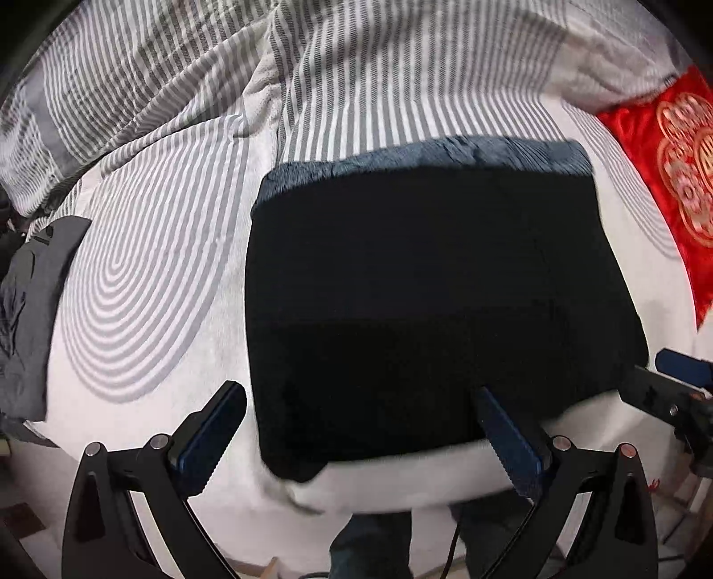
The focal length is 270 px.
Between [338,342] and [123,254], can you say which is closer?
[338,342]

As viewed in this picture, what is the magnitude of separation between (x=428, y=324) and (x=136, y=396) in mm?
282

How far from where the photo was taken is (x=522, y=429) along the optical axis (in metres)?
0.07

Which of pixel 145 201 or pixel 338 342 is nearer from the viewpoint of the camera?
pixel 338 342

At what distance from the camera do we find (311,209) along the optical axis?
0.15m

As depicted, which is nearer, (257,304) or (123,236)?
(257,304)

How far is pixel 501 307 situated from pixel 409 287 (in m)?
0.05

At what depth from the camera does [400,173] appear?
14.9cm

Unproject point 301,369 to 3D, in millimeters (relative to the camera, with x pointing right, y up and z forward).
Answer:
(-28, -35, 139)

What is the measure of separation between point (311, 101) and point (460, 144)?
21.2 cm

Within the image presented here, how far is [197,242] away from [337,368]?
20.0 cm

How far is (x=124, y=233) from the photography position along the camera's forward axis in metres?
0.24

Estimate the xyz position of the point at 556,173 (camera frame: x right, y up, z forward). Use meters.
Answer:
(0.141, 0.091, 0.138)

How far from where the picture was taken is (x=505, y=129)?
9.37 inches

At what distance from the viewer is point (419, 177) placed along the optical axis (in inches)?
5.83

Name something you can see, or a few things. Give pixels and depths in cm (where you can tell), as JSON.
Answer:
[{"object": "red cushion", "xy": [669, 156]}, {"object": "crumpled striped duvet", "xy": [178, 67]}, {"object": "grey garment", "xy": [31, 290]}, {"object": "black pants", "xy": [424, 303], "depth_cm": 13.6}, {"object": "bed sheet", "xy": [147, 290], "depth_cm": 22.4}]

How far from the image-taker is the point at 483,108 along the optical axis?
0.811 feet

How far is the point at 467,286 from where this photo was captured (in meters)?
0.14
